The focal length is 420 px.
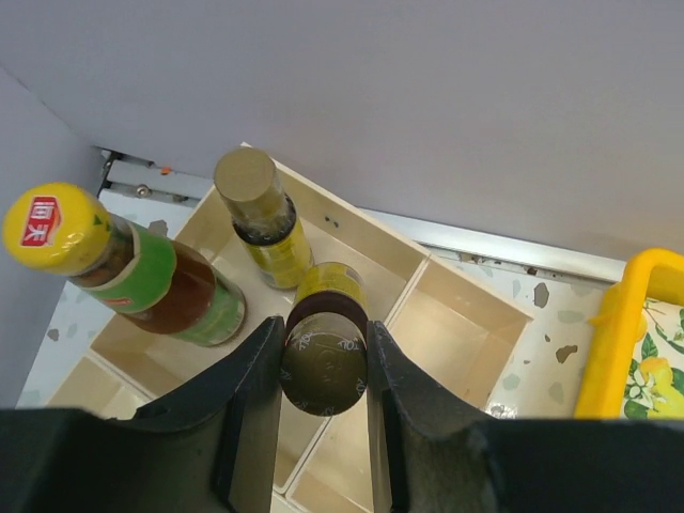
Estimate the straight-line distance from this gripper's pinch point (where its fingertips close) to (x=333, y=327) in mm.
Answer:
15

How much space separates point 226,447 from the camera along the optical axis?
2.48 inches

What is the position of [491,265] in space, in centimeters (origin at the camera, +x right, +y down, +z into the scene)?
(12.4, 0.5, 36.4)

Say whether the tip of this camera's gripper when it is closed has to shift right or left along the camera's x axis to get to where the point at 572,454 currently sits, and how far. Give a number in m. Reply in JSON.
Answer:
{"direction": "right", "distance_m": 0.025}

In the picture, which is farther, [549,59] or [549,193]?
[549,193]

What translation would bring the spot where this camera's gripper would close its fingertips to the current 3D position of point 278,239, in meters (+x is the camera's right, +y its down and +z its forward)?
(-0.031, -0.036, 0.084)

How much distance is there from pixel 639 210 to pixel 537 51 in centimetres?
15.7

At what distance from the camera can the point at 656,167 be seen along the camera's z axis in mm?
230

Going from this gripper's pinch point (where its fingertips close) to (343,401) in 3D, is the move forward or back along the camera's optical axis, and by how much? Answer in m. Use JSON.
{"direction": "back", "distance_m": 0.019}

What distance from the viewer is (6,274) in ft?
1.039

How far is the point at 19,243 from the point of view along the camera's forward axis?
0.141 m

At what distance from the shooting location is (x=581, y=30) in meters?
0.163

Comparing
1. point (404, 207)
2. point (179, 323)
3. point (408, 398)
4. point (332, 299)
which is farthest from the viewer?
point (404, 207)

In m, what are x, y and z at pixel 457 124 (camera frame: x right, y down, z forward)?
(0.062, -0.077, 0.236)

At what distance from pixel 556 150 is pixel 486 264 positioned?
14.4 cm

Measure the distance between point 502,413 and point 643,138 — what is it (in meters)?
0.205

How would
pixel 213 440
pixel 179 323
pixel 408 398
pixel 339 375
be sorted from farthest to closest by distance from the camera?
pixel 179 323 → pixel 339 375 → pixel 408 398 → pixel 213 440

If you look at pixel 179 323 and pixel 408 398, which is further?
pixel 179 323

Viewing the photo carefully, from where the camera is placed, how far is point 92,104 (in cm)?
30.9

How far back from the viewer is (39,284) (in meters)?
0.345

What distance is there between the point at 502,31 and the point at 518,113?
0.178 ft

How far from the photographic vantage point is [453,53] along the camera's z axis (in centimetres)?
19.0

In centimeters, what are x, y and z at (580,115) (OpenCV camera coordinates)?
(11.6, -7.2, 20.7)

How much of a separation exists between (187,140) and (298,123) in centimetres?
11.1

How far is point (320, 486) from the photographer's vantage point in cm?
27.7

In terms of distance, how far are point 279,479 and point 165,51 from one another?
0.258 meters

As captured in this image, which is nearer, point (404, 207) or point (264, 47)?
point (264, 47)
